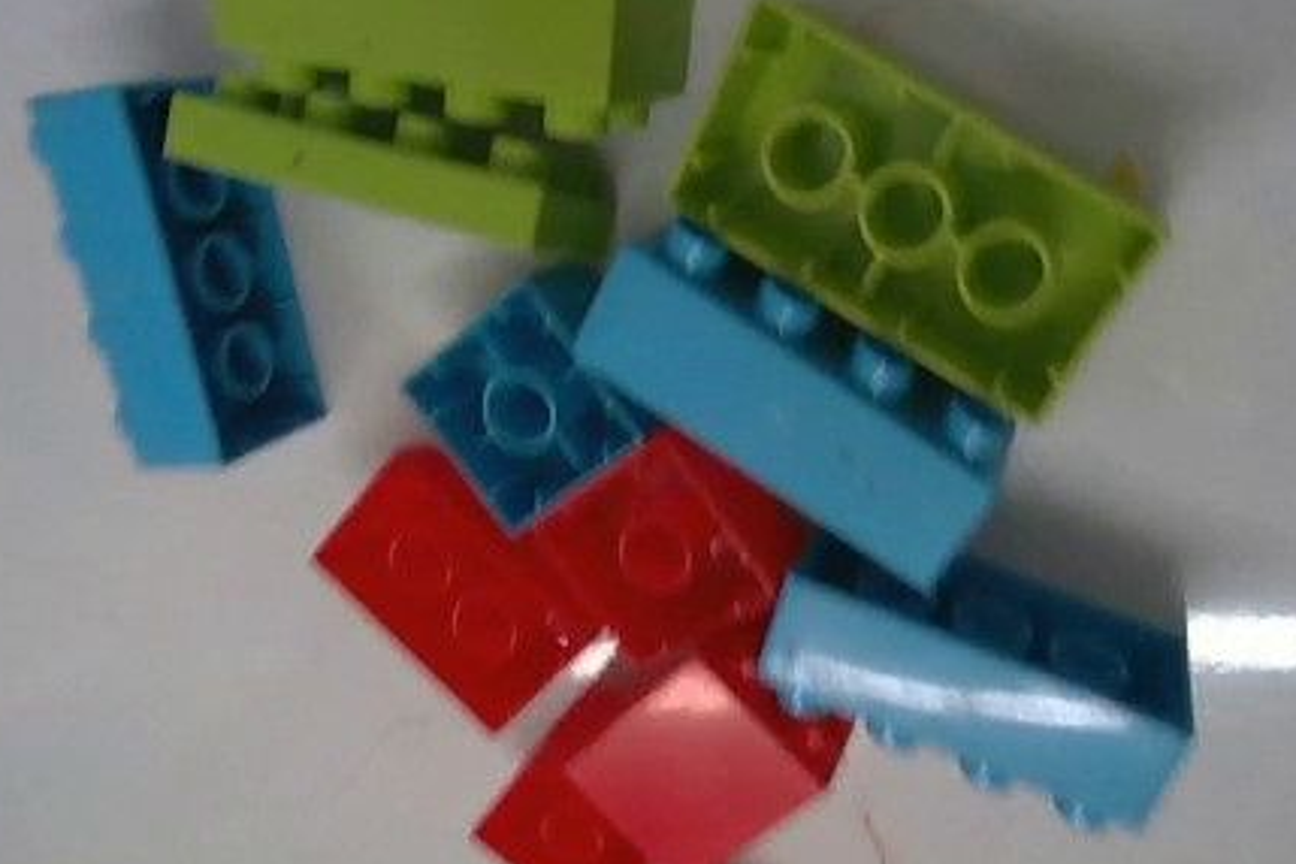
If some code reports x(the lime green brick at (853, 176)) < x(the small green brick at (490, 182)) for this photo, which way across the image, left or right, does its x-axis run?
Left.
Of the two upright gridlines in a rule-of-thirds overlay, which one, left or right, is closer to the lime green brick at (853, 176)?
Right.
